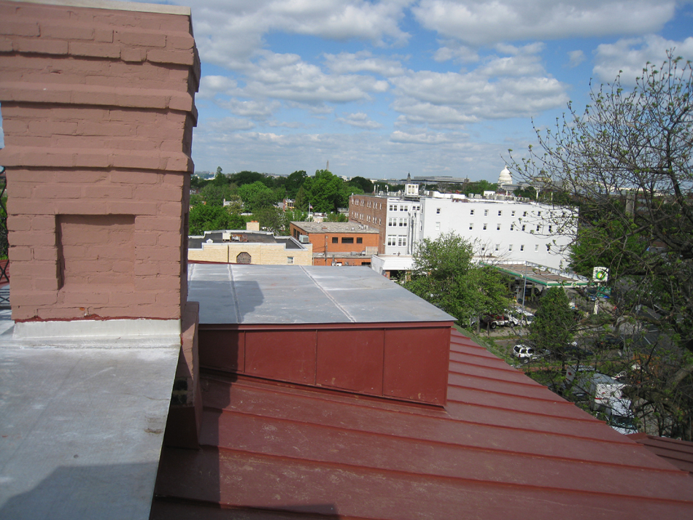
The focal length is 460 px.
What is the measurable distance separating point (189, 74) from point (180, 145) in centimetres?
55

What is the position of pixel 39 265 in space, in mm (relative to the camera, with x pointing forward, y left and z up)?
(3287, 2180, -41)

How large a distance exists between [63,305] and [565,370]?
48.6 ft

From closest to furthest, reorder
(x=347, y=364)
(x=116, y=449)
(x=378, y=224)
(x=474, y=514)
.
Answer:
1. (x=116, y=449)
2. (x=474, y=514)
3. (x=347, y=364)
4. (x=378, y=224)

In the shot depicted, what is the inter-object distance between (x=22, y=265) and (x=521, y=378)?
7773 millimetres

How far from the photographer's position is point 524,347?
1677 cm

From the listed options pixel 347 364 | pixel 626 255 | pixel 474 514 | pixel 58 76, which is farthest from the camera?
pixel 626 255

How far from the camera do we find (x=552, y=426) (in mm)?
6457

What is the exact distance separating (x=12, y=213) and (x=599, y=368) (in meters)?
14.1

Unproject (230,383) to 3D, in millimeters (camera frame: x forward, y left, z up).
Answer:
(5254, 1322, -1401)

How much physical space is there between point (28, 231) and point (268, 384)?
123 inches

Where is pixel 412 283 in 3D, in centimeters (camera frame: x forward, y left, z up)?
(3097, -442, -156)

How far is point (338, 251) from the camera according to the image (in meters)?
47.7

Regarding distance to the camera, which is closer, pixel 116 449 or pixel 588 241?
pixel 116 449

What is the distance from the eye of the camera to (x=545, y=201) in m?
11.6

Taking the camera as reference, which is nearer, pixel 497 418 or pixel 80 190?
pixel 80 190

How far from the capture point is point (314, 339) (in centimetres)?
561

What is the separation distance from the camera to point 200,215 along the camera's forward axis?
56.6m

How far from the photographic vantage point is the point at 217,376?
5332mm

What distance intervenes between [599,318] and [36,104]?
41.0 feet

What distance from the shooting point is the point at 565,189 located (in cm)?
1182

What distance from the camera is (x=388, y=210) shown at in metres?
49.5

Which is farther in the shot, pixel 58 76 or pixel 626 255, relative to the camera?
pixel 626 255
